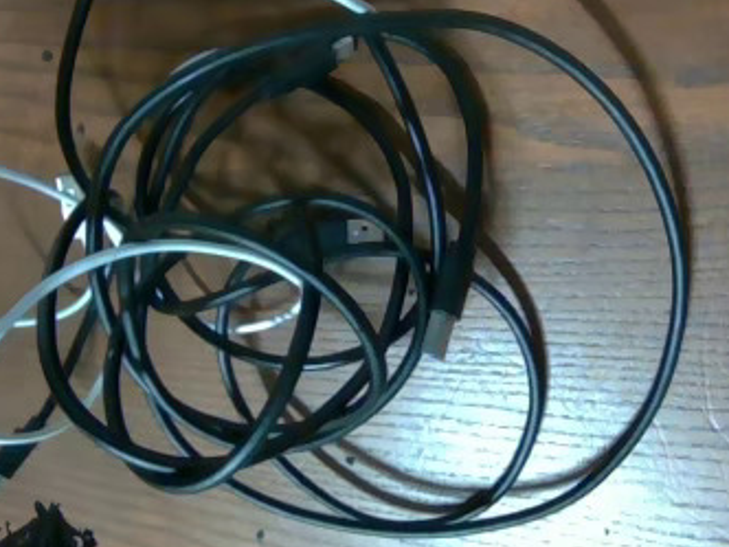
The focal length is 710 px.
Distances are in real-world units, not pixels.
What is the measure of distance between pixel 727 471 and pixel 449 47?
157 millimetres

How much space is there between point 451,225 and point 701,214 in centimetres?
7.6

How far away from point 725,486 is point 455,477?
8.8cm

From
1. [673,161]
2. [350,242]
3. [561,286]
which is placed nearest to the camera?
[673,161]

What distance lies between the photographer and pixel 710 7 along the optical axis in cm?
19.0

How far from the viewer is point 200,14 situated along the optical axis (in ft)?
0.834

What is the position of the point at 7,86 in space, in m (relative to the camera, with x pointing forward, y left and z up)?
(0.297, 0.143, 0.075)

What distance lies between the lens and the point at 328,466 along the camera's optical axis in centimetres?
27.1

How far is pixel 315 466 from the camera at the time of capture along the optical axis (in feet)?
0.898

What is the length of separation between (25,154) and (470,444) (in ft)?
0.701

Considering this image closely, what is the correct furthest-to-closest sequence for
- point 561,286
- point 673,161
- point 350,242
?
1. point 350,242
2. point 561,286
3. point 673,161

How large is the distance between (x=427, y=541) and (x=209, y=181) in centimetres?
15.5

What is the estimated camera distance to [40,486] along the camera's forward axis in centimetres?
34.0

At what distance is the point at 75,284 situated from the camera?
0.304 metres

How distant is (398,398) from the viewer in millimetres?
253

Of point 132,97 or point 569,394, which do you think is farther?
point 132,97

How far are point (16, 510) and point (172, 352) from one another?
0.139m

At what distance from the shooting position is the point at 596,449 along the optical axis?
227mm

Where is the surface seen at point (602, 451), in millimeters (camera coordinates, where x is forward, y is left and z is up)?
(226, -78, -58)

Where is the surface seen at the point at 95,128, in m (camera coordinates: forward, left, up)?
(0.283, 0.103, 0.056)

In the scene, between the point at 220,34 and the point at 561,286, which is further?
the point at 220,34

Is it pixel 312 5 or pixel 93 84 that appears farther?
pixel 93 84

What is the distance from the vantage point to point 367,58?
23.3 centimetres
